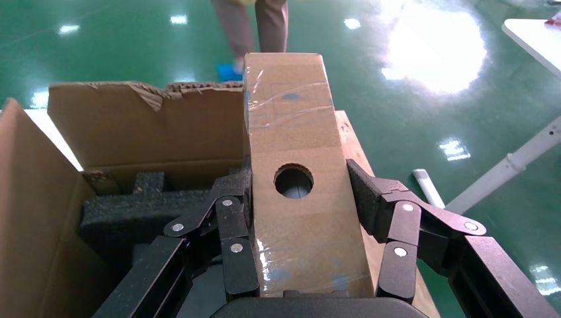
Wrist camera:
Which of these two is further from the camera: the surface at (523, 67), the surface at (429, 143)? The surface at (523, 67).
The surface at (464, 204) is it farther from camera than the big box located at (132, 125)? Yes.
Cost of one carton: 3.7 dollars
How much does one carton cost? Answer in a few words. 3.7 dollars
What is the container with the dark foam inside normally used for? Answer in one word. Packaging
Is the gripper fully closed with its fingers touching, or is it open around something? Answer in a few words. Open around a cardboard object
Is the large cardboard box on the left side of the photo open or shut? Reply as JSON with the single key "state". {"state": "open"}
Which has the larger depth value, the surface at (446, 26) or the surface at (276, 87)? The surface at (446, 26).
